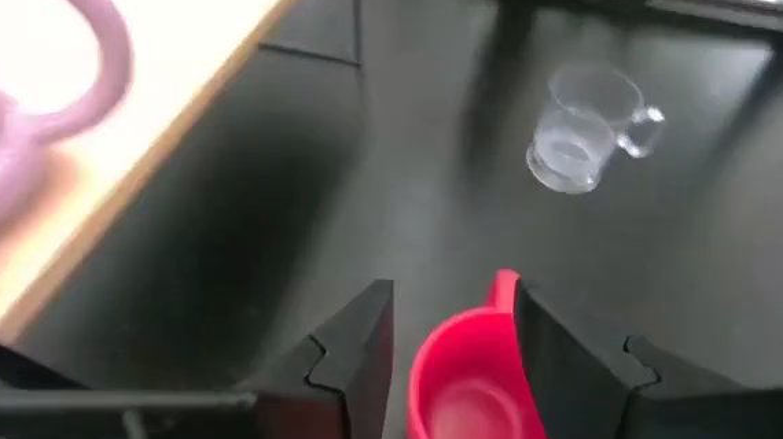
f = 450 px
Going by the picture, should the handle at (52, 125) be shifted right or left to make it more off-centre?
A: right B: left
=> B
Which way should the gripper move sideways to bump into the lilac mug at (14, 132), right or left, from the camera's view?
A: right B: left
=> B
